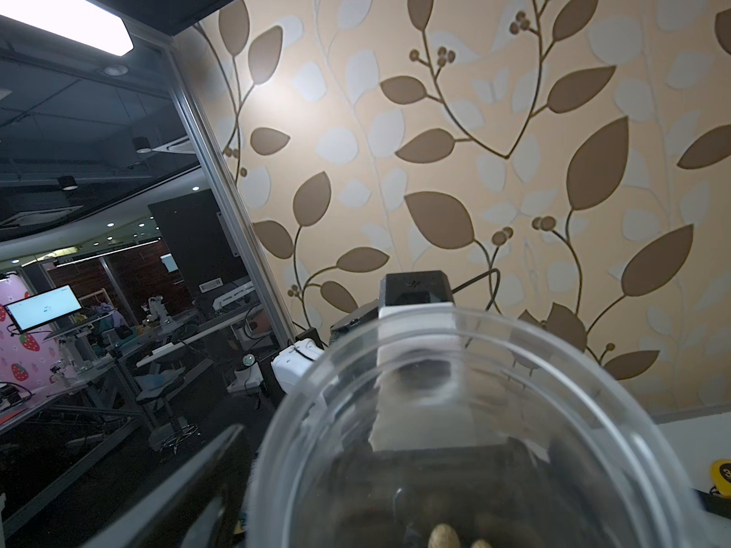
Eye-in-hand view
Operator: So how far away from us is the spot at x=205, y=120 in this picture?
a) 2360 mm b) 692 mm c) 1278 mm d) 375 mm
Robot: b
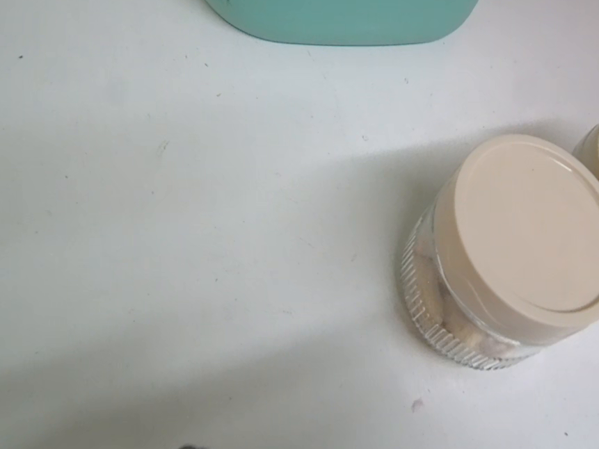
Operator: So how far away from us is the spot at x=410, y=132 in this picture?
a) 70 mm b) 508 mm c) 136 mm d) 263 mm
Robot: d
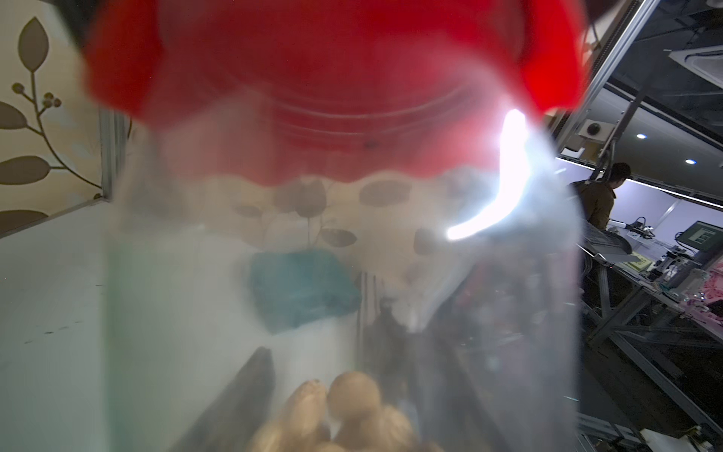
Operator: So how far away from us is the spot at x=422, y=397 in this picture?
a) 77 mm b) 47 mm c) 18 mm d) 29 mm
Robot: a
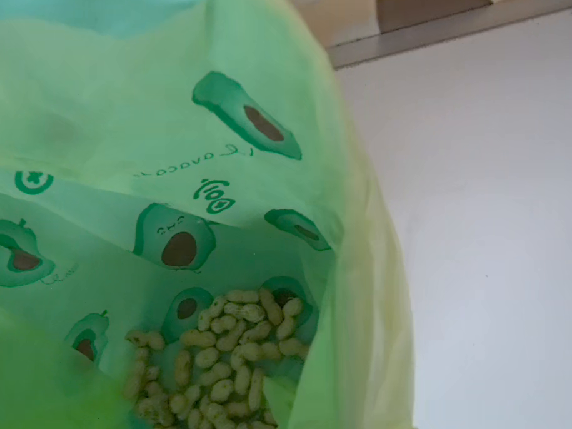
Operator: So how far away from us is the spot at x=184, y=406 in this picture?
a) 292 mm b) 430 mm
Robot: a
